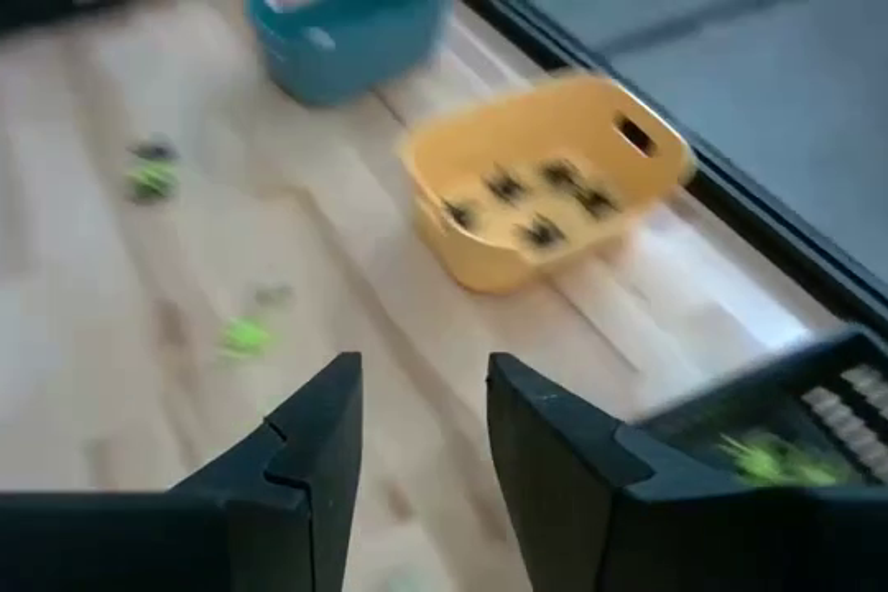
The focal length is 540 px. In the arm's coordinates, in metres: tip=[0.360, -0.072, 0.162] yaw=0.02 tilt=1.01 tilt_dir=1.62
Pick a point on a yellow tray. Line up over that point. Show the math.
Yellow tray: at (543, 170)
Spot straight below the gripper: (427, 553)
Gap right in the picture: about 0.092 m
Gap up in the picture: about 0.240 m
Picture right, in the arm's axes = (cos(yaw), sin(yaw)) = (cos(0.02), sin(0.02)) = (1.000, 0.020)
Picture up, in the arm's axes = (-sin(yaw), cos(yaw)) = (-0.020, 1.000)
Move = gap right * picture right + gap up * picture up = 0.092 * (1.000, 0.020) + 0.240 * (-0.020, 1.000) = (0.087, 0.242) m
New position = tip + move = (0.360, -0.072) + (0.087, 0.242) = (0.447, 0.170) m
Distance to move = sqrt(0.087^2 + 0.242^2) = 0.257 m
Lined up before moving (within 0.02 m)? 0.257 >= 0.02, so no
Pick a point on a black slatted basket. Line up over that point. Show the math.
Black slatted basket: at (824, 400)
Spot straight below the gripper: (427, 553)
Gap right in the picture: about 0.200 m
Gap up in the picture: about 0.065 m
Picture right, in the arm's axes = (cos(yaw), sin(yaw)) = (cos(0.02), sin(0.02)) = (1.000, 0.020)
Picture up, in the arm's axes = (-sin(yaw), cos(yaw)) = (-0.020, 1.000)
Move = gap right * picture right + gap up * picture up = 0.200 * (1.000, 0.020) + 0.065 * (-0.020, 1.000) = (0.199, 0.069) m
New position = tip + move = (0.360, -0.072) + (0.199, 0.069) = (0.559, -0.003) m
Distance to move = sqrt(0.199^2 + 0.069^2) = 0.211 m
Lined up before moving (within 0.02 m)? 0.211 >= 0.02, so no
